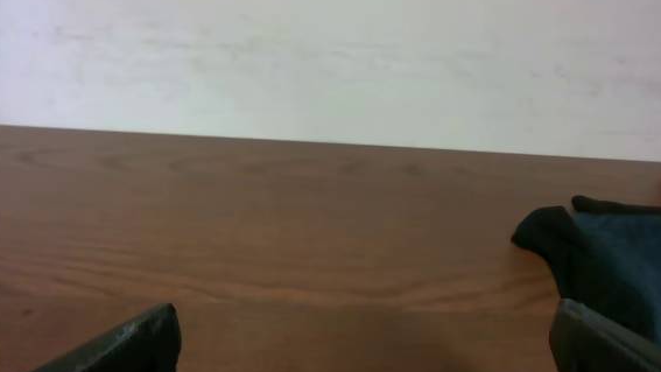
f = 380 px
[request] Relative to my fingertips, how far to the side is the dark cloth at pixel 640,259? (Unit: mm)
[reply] That's 245 mm to the right.
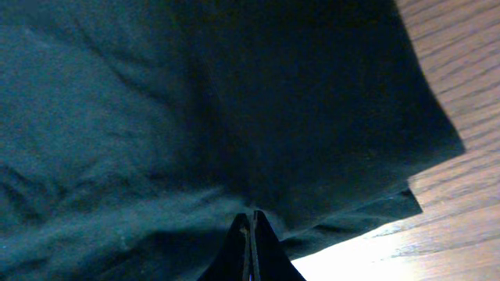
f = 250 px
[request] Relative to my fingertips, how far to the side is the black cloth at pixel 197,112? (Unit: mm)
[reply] That's 20 mm to the left.
